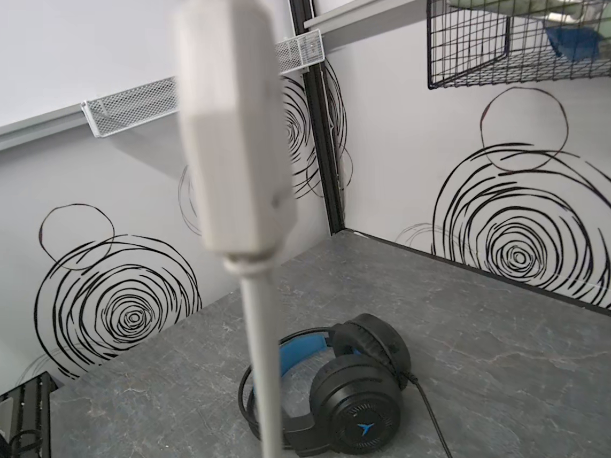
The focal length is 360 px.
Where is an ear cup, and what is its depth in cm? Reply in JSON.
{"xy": [355, 390], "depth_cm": 35.9}
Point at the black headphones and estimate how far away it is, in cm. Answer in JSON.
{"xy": [352, 421], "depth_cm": 36.6}
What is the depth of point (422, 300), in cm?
59.6
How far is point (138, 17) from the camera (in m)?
0.614
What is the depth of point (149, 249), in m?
0.739
